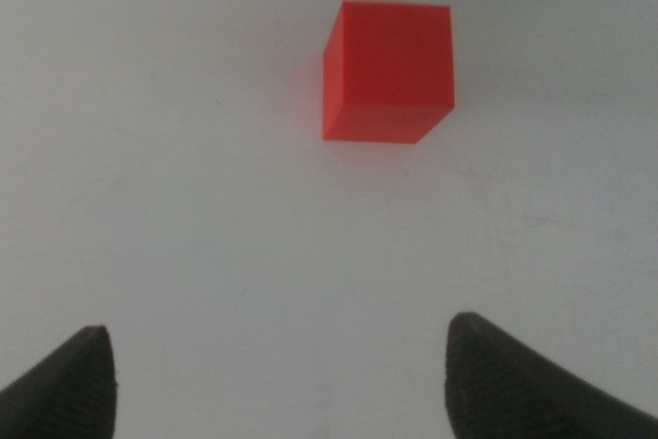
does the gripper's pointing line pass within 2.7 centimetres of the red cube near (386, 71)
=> nope
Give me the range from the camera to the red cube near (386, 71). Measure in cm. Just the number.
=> 23.6
